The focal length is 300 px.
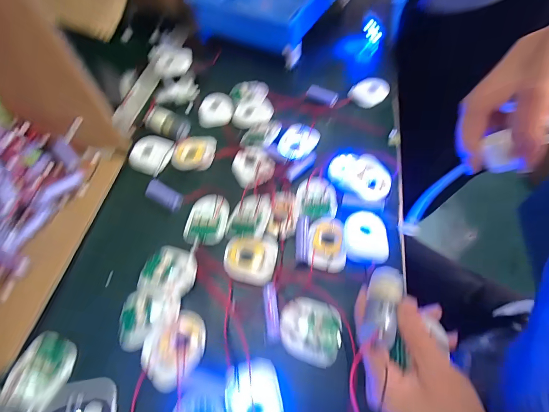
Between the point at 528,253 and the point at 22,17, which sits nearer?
the point at 22,17

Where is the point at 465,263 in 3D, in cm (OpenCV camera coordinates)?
(73.8, 22.2, 116.5)

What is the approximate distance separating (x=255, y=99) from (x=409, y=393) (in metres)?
0.439

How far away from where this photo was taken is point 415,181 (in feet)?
2.210

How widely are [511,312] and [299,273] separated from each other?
0.324 metres

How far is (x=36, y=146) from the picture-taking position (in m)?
0.423

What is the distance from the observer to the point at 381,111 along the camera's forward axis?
0.482m

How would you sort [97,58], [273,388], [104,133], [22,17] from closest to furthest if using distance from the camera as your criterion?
[273,388] → [22,17] → [104,133] → [97,58]

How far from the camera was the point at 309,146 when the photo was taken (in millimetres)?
435

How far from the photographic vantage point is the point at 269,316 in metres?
0.302

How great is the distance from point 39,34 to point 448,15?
22.12 inches

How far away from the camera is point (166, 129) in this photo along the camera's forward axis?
0.457 meters

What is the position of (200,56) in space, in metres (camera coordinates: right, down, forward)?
(-0.153, -0.312, 0.629)

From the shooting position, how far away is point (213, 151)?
43.0cm

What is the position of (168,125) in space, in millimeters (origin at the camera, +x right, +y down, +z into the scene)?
(-160, -121, 456)

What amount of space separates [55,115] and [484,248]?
1327mm

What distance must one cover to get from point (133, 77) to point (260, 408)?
1.735ft

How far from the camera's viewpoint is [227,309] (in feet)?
1.007

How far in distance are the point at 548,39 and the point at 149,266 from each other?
1.222ft

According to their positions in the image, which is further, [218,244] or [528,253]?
[528,253]

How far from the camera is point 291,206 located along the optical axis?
377mm

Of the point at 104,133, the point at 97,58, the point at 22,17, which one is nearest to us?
the point at 22,17

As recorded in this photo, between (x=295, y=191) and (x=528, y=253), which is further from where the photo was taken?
(x=528, y=253)
